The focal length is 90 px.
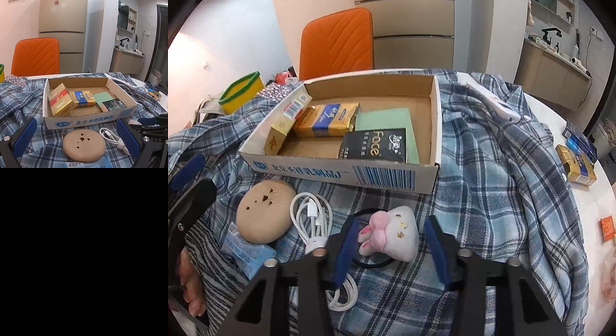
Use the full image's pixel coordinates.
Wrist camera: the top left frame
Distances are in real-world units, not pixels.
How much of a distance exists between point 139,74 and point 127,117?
6.687 feet

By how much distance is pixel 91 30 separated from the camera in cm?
132.3

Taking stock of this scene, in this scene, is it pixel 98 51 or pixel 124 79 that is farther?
pixel 98 51

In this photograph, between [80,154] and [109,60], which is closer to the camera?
[80,154]

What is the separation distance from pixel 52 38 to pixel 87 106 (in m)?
0.501

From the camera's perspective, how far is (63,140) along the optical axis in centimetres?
14.5

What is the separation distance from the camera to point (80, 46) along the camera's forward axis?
1.034m

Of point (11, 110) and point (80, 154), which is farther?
point (11, 110)

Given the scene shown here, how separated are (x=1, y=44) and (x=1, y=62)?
1.044 feet

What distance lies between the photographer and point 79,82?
13.71 inches

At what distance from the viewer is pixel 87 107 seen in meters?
0.257

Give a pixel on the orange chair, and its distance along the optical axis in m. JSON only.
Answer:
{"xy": [35, 56], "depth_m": 0.543}

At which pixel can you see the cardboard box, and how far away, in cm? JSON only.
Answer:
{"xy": [89, 120], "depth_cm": 18.9}

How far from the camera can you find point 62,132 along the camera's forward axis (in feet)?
0.576

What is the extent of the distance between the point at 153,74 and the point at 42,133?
2644 millimetres

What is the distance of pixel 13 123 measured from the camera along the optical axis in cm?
16.1

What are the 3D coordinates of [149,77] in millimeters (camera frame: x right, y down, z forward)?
(1542, -172, 1832)

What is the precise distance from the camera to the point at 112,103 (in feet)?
0.802

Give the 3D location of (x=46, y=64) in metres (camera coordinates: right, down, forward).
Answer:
(-0.239, -0.126, 0.559)
